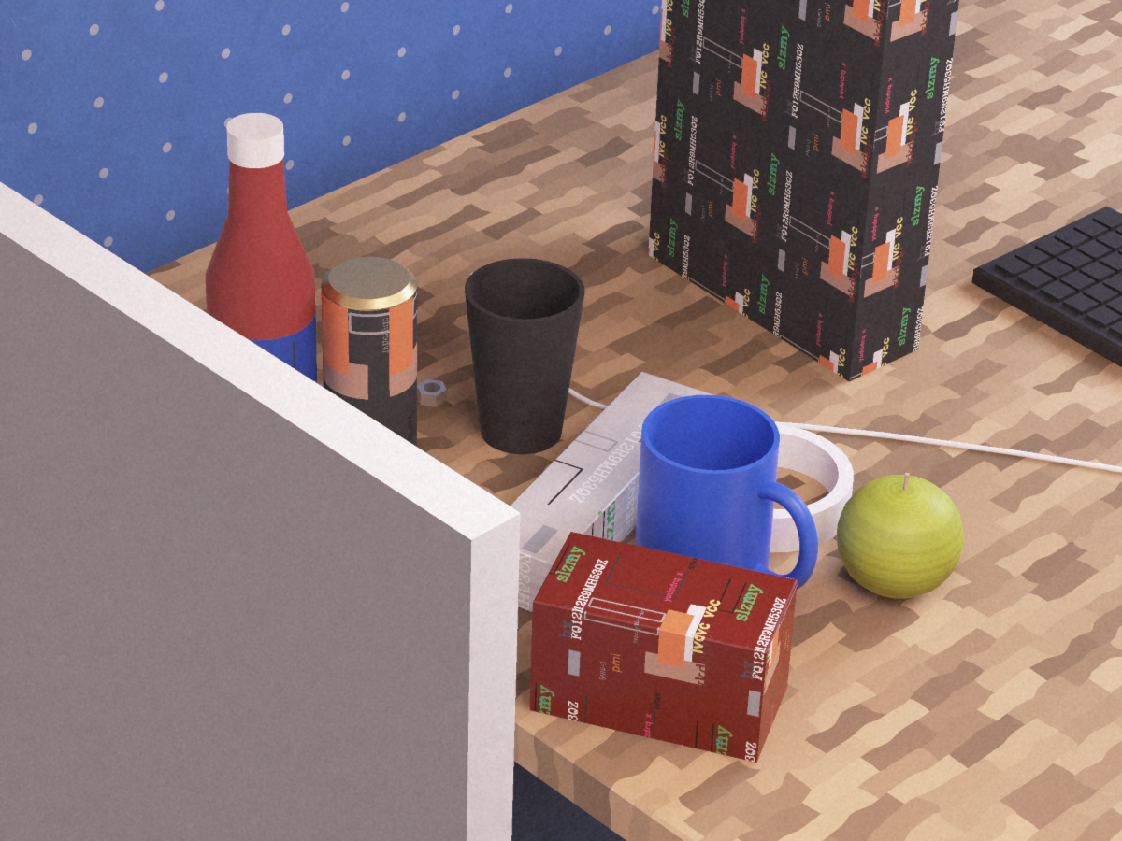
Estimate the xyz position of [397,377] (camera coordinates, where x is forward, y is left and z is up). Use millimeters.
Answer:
(1635, 91, 24)

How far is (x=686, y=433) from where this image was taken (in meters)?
1.609

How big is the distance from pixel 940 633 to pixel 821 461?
150mm

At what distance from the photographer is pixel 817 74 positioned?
1.716 metres

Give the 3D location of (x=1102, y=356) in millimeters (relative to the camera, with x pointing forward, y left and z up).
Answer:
(1825, -337, 40)

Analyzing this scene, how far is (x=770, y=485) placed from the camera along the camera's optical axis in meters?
1.554

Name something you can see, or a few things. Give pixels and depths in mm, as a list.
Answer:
- box (662, 646): 1477 mm
- nut (431, 392): 1755 mm

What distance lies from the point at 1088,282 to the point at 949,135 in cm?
23.0

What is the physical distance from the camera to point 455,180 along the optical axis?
198.3cm

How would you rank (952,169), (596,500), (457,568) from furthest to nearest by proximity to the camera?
(952,169) → (596,500) → (457,568)

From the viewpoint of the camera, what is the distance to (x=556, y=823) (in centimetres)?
266.5

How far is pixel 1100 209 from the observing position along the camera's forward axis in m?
1.948

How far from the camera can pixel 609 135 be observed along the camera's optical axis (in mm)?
2042

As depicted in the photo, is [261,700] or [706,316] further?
[706,316]

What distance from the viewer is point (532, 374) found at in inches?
66.19

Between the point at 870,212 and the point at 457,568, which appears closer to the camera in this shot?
the point at 457,568

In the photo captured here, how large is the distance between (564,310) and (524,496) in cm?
14.2

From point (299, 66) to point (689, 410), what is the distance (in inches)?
25.69
